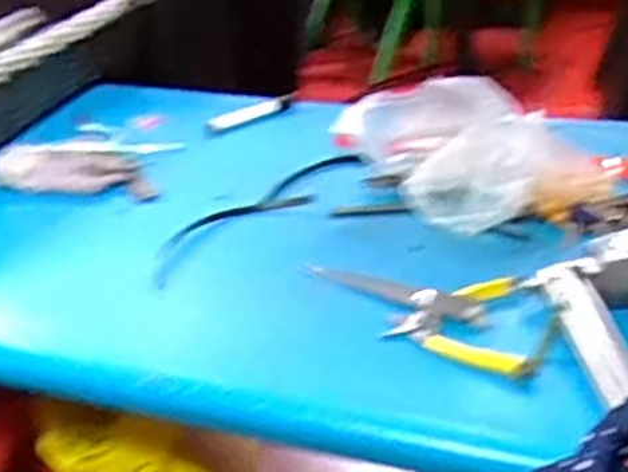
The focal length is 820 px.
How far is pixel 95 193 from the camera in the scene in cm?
98.8

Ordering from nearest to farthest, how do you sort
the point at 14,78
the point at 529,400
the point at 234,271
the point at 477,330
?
1. the point at 529,400
2. the point at 477,330
3. the point at 234,271
4. the point at 14,78

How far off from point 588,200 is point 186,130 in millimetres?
547

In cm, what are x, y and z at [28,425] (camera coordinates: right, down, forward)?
(-39.8, 26.4, 114.1)

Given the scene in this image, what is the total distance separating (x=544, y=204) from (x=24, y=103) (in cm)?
67.9

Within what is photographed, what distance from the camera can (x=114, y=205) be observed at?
988mm

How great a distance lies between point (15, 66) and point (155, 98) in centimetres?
23.7

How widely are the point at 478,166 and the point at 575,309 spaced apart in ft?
0.699

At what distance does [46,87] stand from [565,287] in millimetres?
756

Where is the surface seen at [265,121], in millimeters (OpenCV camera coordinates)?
(-67, -160, 1141)

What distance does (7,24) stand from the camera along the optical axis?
49.18 inches

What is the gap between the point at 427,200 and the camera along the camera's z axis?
834 mm

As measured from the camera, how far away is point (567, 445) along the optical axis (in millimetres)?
595

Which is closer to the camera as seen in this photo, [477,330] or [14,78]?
[477,330]

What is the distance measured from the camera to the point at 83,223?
98.7cm

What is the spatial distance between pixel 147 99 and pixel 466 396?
2.541 feet

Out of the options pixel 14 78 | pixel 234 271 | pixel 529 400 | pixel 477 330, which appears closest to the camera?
pixel 529 400

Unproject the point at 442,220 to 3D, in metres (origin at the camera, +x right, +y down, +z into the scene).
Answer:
(0.133, -0.016, 0.842)

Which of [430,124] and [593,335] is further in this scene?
[430,124]

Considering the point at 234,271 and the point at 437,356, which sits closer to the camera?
the point at 437,356

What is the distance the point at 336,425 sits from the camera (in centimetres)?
64.0

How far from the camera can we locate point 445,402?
25.15 inches

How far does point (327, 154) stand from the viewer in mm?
1046
